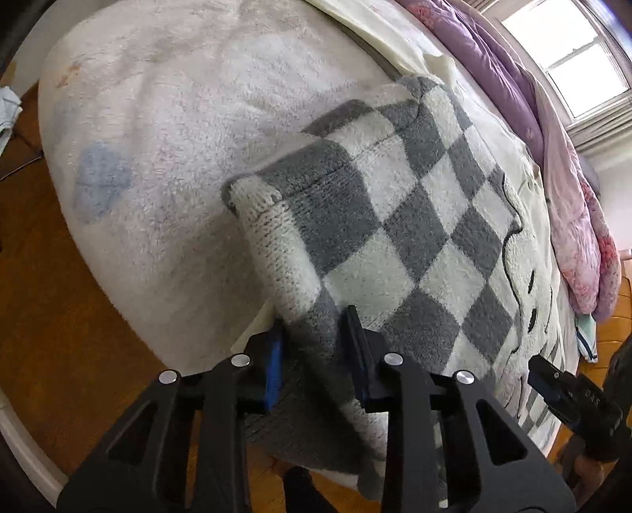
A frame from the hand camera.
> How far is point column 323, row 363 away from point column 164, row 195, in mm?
roughly 135mm
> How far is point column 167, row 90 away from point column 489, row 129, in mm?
roughly 506mm
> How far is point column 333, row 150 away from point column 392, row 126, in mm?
roughly 55mm
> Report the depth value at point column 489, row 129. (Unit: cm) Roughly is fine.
roughly 33cm
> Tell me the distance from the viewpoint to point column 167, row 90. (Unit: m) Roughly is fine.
roughly 0.14m
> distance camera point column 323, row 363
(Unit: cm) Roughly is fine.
roughly 9cm
